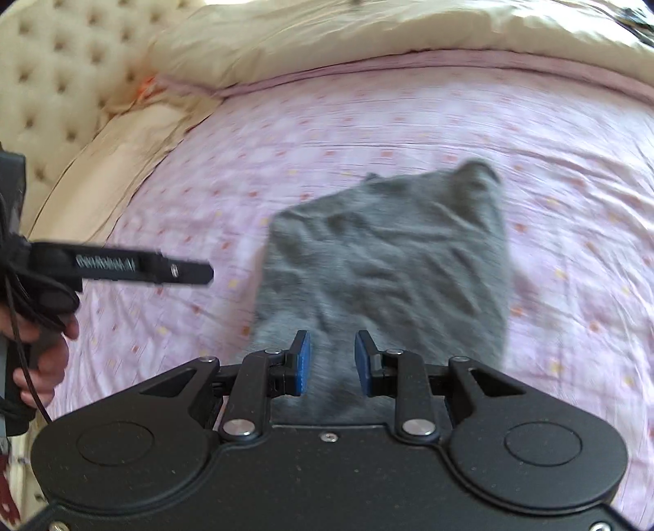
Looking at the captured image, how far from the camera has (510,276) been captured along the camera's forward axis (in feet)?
0.774

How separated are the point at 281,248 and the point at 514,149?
29.9cm

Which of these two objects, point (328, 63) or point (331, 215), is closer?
point (331, 215)

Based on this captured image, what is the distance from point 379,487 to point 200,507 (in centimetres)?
3.0

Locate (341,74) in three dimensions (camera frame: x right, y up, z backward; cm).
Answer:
(2.0, 40.4, -54.2)

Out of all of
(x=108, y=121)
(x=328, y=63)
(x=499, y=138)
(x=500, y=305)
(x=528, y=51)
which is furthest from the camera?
(x=108, y=121)

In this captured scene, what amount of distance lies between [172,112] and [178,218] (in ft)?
1.374

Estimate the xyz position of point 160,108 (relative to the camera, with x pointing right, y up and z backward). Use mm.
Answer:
(-446, 420, -625)

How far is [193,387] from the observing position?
0.072 meters

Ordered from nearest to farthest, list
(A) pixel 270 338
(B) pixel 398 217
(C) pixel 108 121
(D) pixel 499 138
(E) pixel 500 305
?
1. (E) pixel 500 305
2. (A) pixel 270 338
3. (B) pixel 398 217
4. (D) pixel 499 138
5. (C) pixel 108 121

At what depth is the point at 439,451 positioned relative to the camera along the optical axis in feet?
0.162

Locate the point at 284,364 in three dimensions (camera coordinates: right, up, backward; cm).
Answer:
(-1.6, -3.2, -10.1)

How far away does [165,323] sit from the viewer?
33.2 centimetres

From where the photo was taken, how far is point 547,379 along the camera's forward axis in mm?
182

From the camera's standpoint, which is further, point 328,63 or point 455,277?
point 328,63

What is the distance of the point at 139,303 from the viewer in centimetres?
36.7

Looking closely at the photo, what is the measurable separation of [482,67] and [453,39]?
0.248 ft

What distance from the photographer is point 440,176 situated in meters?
0.270

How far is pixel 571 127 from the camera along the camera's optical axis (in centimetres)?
29.5

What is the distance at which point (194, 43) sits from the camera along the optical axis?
592 millimetres

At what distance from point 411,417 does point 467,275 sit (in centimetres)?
16.8

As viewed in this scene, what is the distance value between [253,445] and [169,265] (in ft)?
0.504

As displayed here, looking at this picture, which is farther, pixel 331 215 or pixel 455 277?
pixel 331 215
